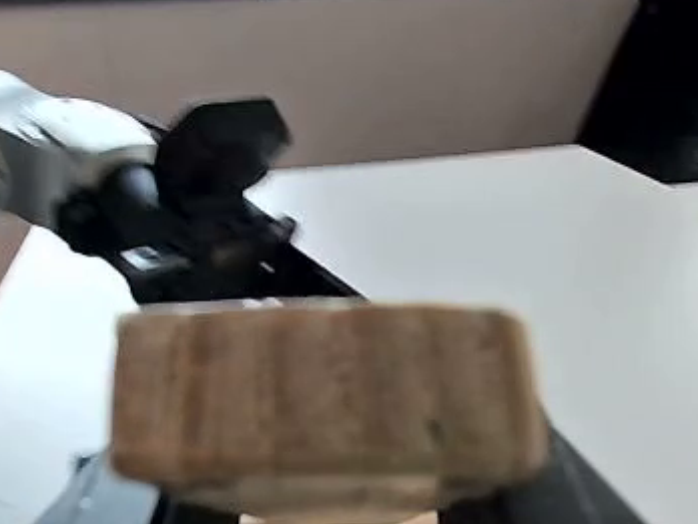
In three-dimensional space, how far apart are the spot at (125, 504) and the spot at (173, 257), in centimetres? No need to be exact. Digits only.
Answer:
23
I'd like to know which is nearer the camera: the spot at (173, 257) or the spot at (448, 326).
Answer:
spot at (448, 326)
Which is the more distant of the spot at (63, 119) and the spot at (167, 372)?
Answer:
spot at (63, 119)
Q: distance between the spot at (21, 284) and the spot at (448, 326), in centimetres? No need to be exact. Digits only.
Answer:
58
